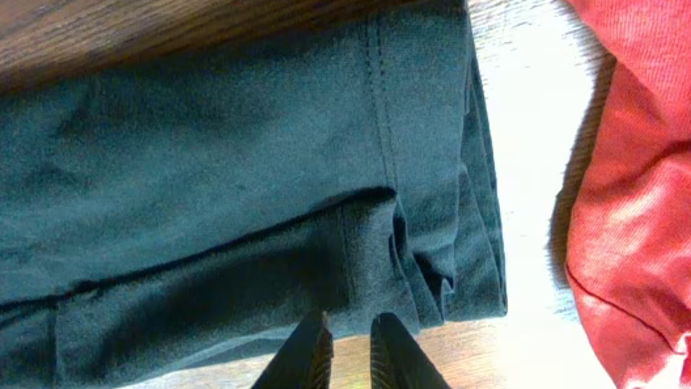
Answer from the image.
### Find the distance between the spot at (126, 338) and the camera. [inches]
About 7.3 inches.

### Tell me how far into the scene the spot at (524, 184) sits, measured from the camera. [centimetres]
About 16.4 centimetres.

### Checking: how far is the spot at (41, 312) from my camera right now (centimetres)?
About 18.9 centimetres.

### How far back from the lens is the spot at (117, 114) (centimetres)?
About 13.2 centimetres.

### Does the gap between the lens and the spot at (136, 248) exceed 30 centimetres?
No.

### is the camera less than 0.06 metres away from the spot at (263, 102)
No.

